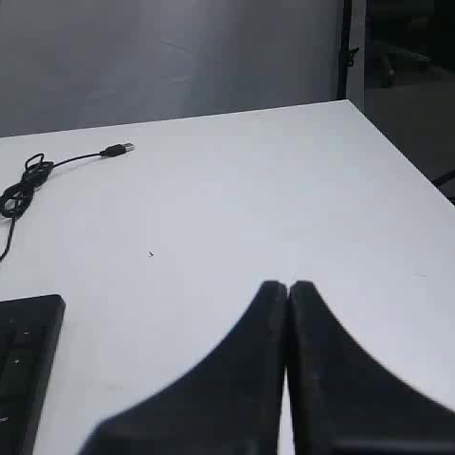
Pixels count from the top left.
Do we move right or left to line up with the keyboard at pixel (18, 329)? -> Left
How much farther forward along the tool axis is the keyboard at pixel (18, 329) than the fingertips in centimeters? -> 14.3 cm
